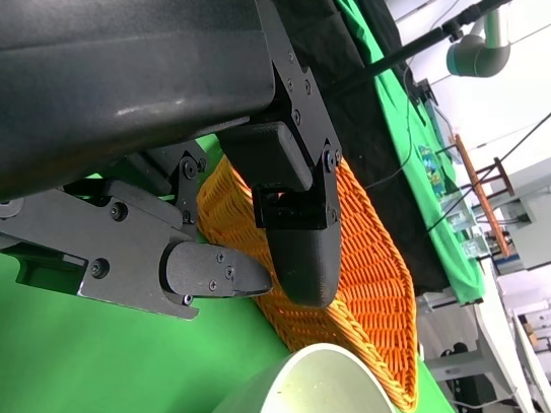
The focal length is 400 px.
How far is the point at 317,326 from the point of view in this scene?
318 mm

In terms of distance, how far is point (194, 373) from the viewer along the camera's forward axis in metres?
0.27

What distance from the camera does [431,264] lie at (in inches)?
39.73

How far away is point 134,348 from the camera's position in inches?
9.53

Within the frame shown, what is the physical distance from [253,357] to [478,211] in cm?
99.4

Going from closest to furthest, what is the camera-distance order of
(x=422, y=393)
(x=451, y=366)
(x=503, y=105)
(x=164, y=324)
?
(x=164, y=324)
(x=422, y=393)
(x=451, y=366)
(x=503, y=105)

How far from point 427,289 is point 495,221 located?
27.2cm

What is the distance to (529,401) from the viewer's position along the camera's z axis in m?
1.27

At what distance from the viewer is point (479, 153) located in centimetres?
201.2

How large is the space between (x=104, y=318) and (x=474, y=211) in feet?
3.59

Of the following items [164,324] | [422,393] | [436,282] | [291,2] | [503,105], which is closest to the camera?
[164,324]

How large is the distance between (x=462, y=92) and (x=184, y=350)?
193.7 centimetres

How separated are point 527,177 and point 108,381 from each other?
167.9 centimetres

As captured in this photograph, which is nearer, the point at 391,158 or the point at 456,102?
the point at 391,158

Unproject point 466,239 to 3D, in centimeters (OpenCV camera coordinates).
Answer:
(50.2, 8.8, 103.3)

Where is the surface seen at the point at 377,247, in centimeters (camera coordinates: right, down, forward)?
(12.2, 4.9, 47.4)

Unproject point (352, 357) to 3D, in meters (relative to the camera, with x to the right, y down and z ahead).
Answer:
(0.051, 0.100, 0.260)

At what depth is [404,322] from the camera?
16.79 inches

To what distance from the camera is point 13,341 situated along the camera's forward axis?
191 millimetres

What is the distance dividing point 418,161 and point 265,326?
2.336ft

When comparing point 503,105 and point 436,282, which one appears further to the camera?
point 503,105

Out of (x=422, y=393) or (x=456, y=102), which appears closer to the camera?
(x=422, y=393)

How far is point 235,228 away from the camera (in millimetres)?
306
